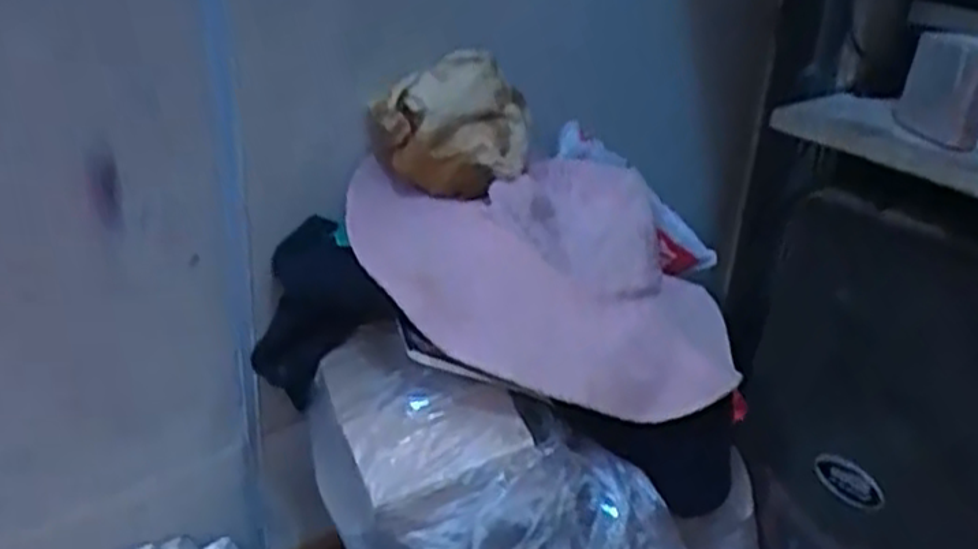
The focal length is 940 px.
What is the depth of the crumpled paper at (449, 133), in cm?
73.4
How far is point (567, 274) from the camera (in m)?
0.677
